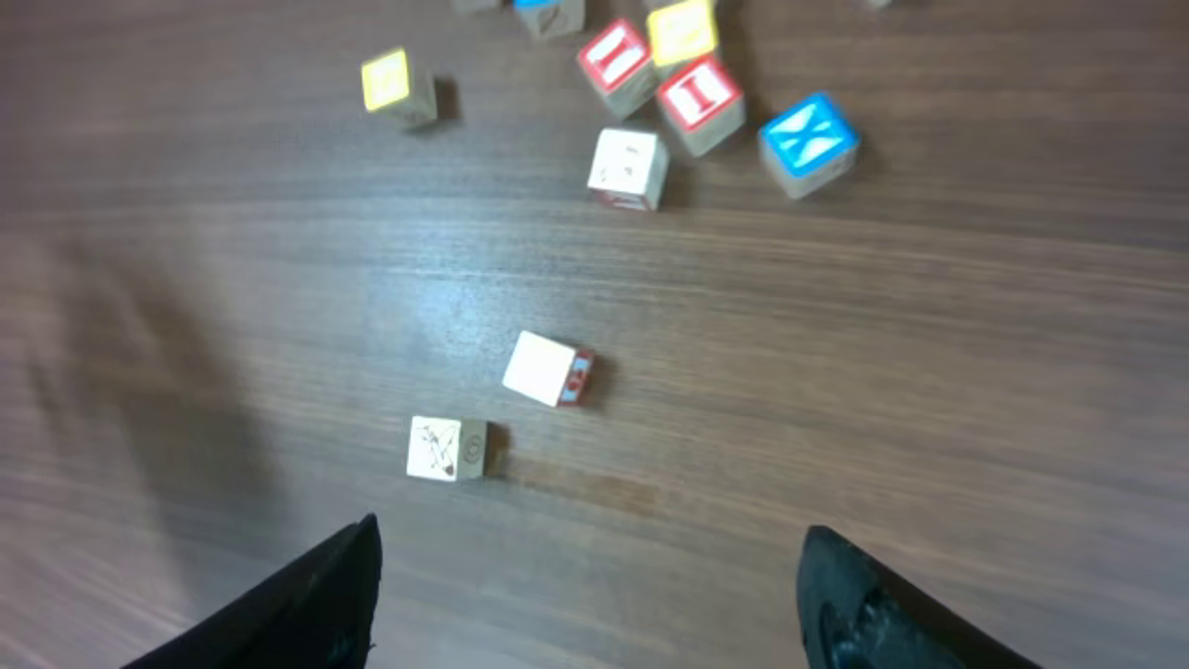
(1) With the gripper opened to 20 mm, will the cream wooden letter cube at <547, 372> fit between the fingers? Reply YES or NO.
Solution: NO
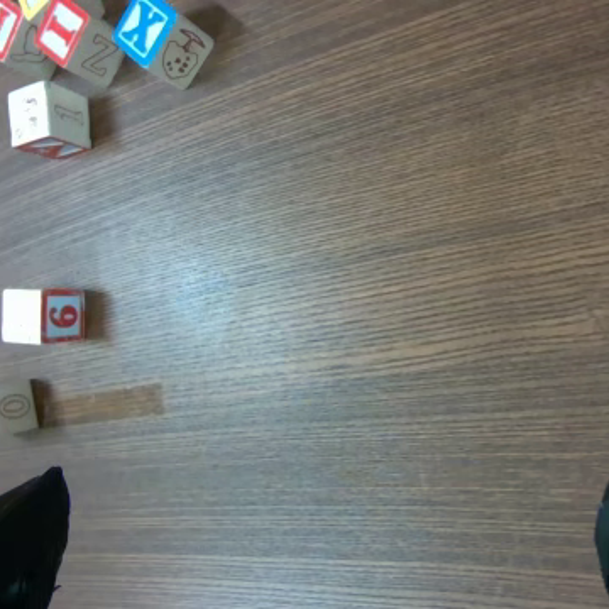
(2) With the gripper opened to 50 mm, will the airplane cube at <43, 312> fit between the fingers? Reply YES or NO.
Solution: YES
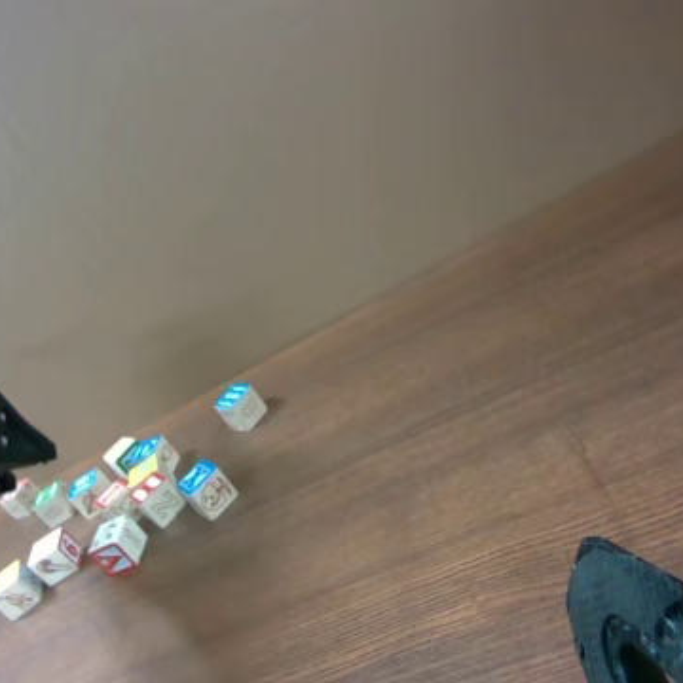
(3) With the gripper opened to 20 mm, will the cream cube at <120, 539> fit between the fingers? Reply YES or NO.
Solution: NO
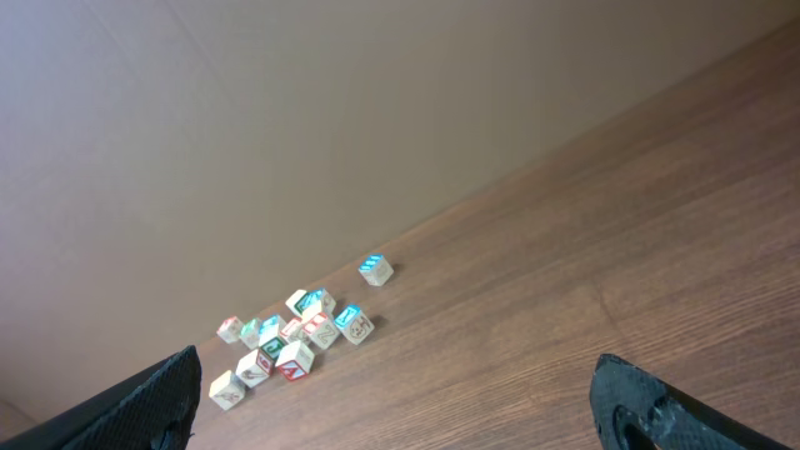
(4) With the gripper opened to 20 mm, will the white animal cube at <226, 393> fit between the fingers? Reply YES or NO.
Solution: NO
